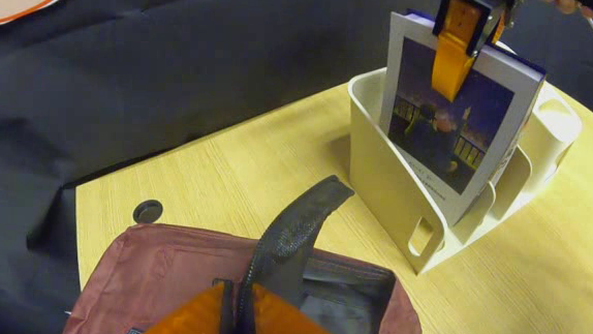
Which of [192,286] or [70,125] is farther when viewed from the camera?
[70,125]

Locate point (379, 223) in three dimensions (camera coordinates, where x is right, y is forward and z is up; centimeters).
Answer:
(12.9, 49.0, -9.8)

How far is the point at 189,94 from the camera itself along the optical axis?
51.9 centimetres

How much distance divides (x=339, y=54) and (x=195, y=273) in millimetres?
513

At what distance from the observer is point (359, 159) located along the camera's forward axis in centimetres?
48.8

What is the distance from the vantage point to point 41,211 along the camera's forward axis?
46.4cm

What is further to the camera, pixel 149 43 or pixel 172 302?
pixel 149 43

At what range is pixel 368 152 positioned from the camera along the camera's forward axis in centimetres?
45.0

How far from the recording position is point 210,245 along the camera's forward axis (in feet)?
1.213

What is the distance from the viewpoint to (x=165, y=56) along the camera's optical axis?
435 mm

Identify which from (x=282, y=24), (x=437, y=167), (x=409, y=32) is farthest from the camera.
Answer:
(x=282, y=24)

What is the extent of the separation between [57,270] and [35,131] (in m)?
0.279

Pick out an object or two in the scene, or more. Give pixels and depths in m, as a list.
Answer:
- dark picture cover [453,119]: 0.312 m

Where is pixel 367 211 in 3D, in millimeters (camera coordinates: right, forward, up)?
(113, 507, -78)

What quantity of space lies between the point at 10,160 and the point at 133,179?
9.67 inches

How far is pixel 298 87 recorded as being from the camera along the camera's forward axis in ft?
2.105

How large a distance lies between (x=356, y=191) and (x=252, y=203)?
171 mm

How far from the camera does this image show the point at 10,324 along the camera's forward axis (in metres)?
0.336
